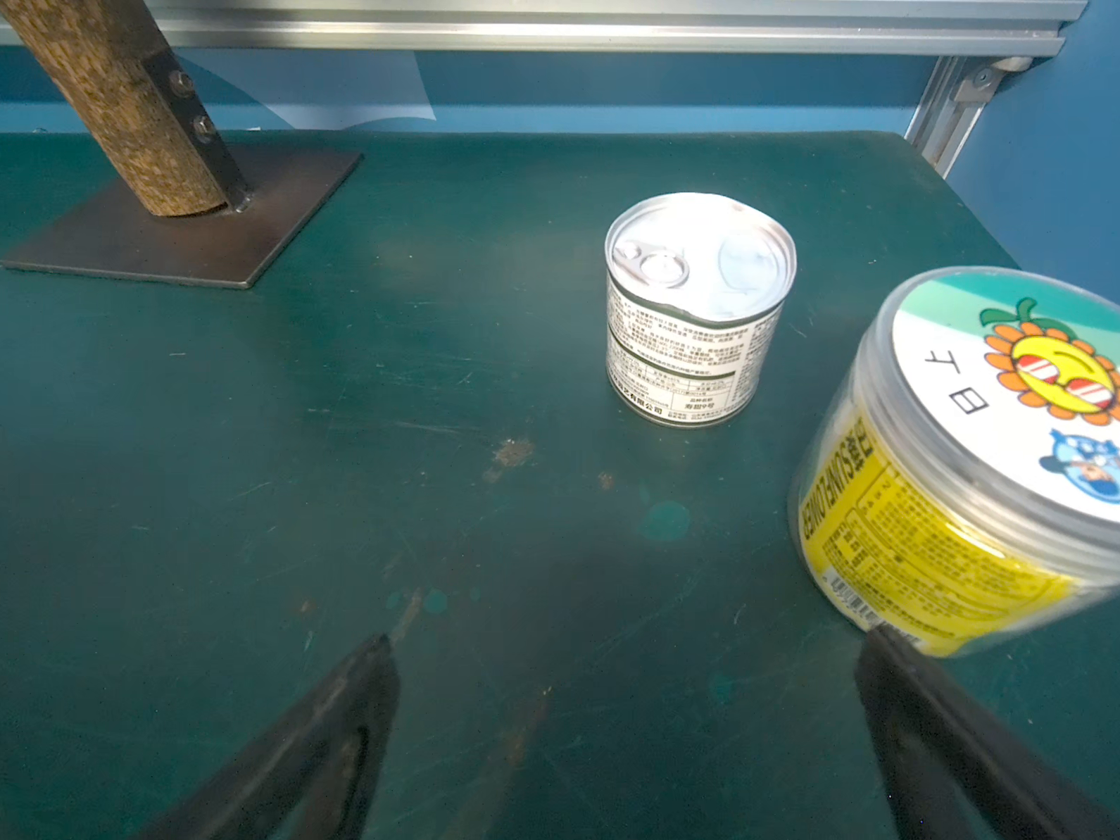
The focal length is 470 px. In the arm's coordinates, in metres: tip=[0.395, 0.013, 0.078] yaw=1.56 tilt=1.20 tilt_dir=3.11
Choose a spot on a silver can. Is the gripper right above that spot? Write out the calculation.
Silver can: pixel (697, 253)
Where the gripper would land: (624, 737)
Gap right in the image ≈ 0.028 m
Gap up in the image ≈ 0.149 m
Image right, in the arm's axes = (cos(yaw), sin(yaw)) = (cos(1.56), sin(1.56)) = (0.011, 1.000)
Image up, in the arm's axes = (-sin(yaw), cos(yaw)) = (-1.000, 0.011)
Move = gap right × image right + gap up × image up = 0.028 × (0.011, 1.000) + 0.149 × (-1.000, 0.011) = (-0.149, 0.030) m
Target = tip + move = (0.395, 0.013) + (-0.149, 0.030) = (0.246, 0.043) m
Distance to move = √((-0.149)² + 0.030²) = 0.152 m
Lined up (within 0.02 m)? 0.152 ≥ 0.02, so no
